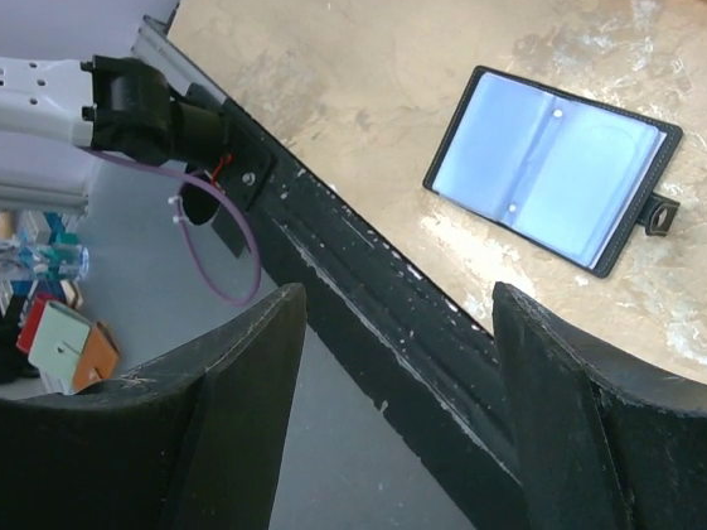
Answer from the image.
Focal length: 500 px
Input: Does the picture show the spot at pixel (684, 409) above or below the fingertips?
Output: Below
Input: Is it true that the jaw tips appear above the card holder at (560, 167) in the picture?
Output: No
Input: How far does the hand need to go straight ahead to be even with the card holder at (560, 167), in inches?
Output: About 6.6 in
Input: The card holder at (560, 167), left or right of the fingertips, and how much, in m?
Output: 0.109 m to the right
